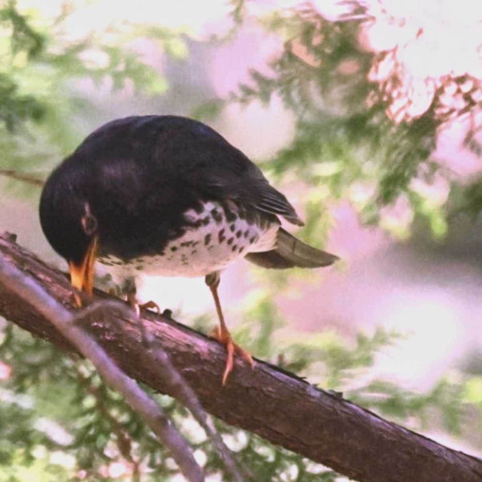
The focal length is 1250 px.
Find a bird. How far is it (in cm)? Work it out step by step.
Location: (168, 209)
Endpoints: (47, 183), (336, 258)
Size in pixels = √((336 − 47)² + (258 − 183)²) = 299 px
Actual size ≈ 14.0 cm
Distance = focal length × actual size ÷ size in pixels = 1250 × 14.0 ÷ 299 = 58.5 cm
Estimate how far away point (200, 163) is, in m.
0.597
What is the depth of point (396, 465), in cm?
57.0
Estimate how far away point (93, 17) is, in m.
0.750
